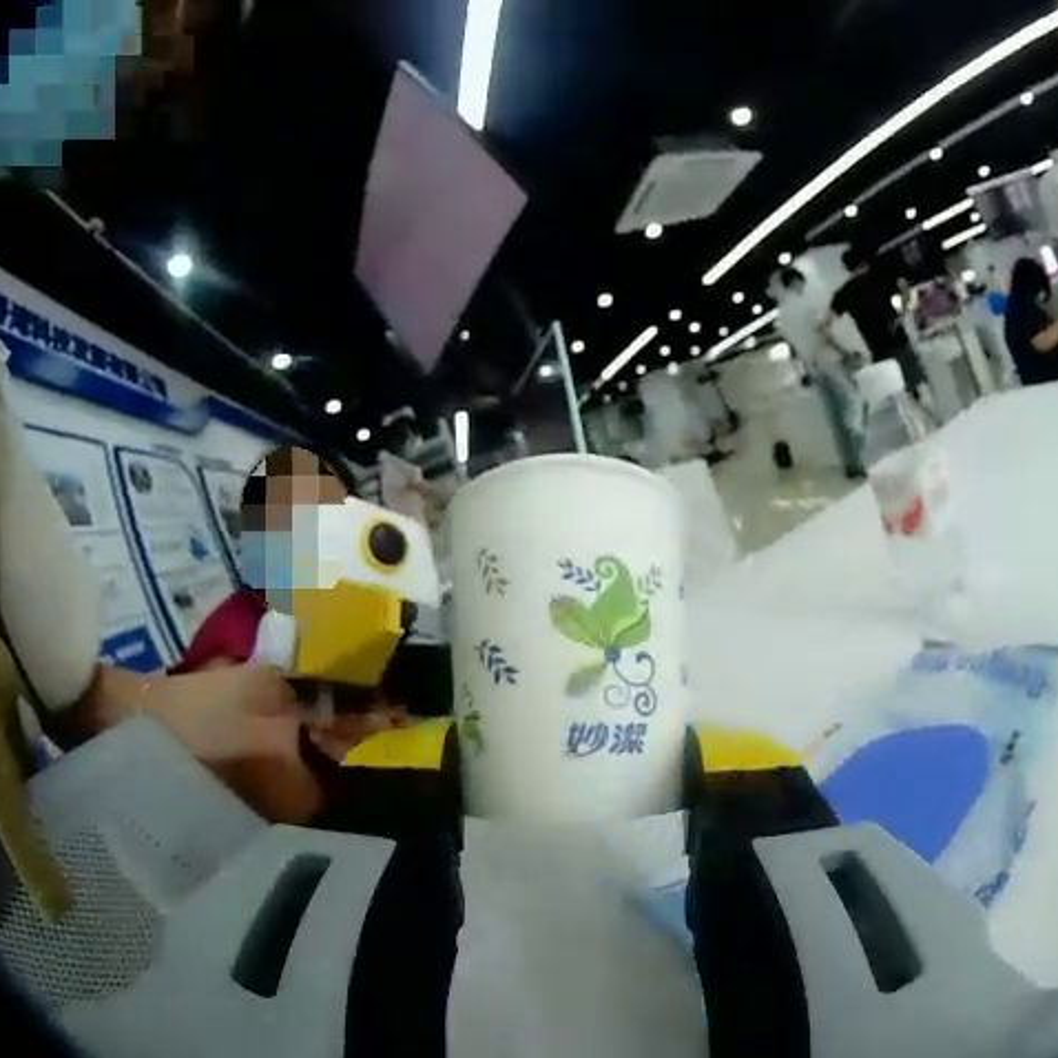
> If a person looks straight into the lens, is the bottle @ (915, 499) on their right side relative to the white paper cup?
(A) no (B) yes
A
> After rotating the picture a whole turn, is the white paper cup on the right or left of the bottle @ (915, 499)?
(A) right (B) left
B
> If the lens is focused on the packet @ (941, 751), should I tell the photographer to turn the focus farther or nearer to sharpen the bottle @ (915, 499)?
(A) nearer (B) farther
B
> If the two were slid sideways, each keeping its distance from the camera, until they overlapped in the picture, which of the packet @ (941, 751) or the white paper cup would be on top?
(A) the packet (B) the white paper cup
B
